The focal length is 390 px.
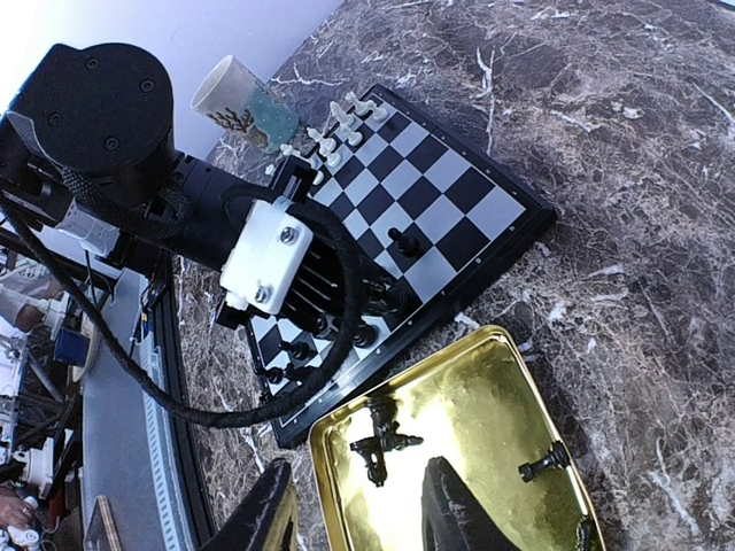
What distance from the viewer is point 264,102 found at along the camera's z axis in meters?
0.48

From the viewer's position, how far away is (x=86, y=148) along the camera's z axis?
110mm

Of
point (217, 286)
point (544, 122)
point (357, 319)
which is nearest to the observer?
point (357, 319)

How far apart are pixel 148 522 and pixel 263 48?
0.87 m

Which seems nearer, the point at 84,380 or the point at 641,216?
the point at 641,216

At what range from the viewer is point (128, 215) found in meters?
0.17

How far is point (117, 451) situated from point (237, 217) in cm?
60.6

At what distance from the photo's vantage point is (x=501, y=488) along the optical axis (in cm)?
20.0

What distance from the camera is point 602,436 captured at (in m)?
0.18

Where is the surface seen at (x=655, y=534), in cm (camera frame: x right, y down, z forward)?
(15.6, 13.5, 13.4)

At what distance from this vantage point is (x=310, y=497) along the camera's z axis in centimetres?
28.4

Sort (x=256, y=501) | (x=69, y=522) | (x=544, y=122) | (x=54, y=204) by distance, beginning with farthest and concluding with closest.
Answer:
(x=69, y=522) > (x=544, y=122) > (x=54, y=204) > (x=256, y=501)

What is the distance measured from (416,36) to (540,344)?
41.6 centimetres

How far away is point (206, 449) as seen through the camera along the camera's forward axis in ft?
1.29

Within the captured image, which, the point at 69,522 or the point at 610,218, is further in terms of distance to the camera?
the point at 69,522

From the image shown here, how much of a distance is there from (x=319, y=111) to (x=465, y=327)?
384mm

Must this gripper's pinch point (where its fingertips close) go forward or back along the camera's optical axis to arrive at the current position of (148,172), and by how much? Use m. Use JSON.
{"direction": "forward", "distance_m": 0.042}

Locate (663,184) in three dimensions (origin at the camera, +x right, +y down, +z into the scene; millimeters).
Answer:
(200, -60, 198)

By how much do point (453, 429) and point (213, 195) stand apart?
0.657 ft

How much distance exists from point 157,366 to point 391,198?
1.458 feet

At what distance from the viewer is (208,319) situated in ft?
1.60

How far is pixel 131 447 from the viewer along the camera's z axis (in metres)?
0.52

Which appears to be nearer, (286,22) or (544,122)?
(544,122)

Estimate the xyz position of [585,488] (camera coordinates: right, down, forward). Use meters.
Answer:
(0.125, 0.117, 0.170)

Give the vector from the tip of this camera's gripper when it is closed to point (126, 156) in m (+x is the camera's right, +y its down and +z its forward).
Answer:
(-0.081, -0.094, 0.023)

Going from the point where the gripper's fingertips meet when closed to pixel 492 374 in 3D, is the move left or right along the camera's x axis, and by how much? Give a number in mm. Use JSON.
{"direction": "right", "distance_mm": 85}

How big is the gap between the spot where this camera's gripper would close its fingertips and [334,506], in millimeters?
209
